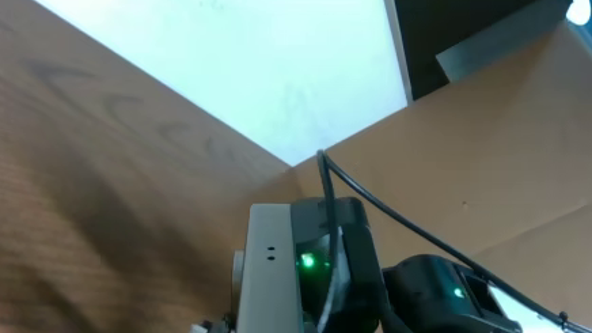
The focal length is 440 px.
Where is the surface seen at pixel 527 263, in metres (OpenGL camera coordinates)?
(0.521, -0.218, -1.003)

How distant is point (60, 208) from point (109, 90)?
21.8 cm

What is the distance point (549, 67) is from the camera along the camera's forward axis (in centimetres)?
107.3

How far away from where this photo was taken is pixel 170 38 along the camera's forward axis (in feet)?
2.029

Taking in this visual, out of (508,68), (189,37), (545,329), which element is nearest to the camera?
(545,329)

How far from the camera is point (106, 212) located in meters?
0.407

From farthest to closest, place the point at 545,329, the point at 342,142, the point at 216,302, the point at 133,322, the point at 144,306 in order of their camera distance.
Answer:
the point at 342,142 > the point at 216,302 > the point at 144,306 > the point at 133,322 > the point at 545,329

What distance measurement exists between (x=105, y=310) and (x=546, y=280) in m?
0.963

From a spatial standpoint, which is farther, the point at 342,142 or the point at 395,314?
the point at 342,142

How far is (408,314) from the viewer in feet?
0.952

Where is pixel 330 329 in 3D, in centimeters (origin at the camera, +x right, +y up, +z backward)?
(2.3, -11.1, -29.6)

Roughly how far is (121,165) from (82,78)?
0.355 ft

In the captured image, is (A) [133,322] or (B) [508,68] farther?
(B) [508,68]

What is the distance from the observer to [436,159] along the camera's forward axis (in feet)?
3.681

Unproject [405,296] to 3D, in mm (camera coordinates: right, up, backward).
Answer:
(75, -90, -302)

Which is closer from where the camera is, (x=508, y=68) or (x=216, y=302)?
(x=216, y=302)

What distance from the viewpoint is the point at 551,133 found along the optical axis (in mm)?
1039

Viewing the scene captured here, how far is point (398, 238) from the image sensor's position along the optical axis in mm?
1097

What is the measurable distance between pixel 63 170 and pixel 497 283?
369 millimetres

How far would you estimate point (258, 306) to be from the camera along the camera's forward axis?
0.086 meters

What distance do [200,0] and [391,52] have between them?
0.463 m

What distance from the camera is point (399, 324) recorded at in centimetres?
28.5

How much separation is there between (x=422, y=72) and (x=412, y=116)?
112mm
